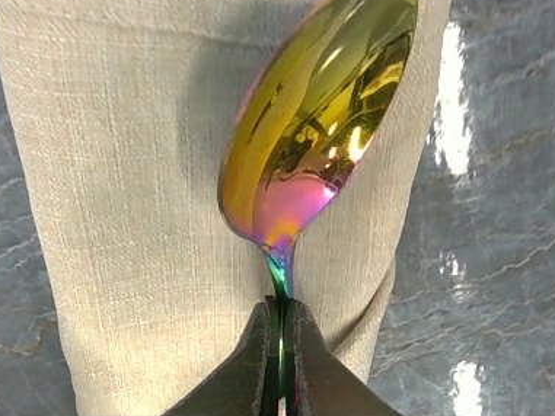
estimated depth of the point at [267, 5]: 13.1cm
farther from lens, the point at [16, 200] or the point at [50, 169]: the point at [16, 200]
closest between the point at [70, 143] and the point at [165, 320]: the point at [70, 143]
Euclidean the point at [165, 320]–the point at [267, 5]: 9.2cm
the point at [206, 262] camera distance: 16.1cm
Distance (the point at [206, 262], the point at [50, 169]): 4.8cm
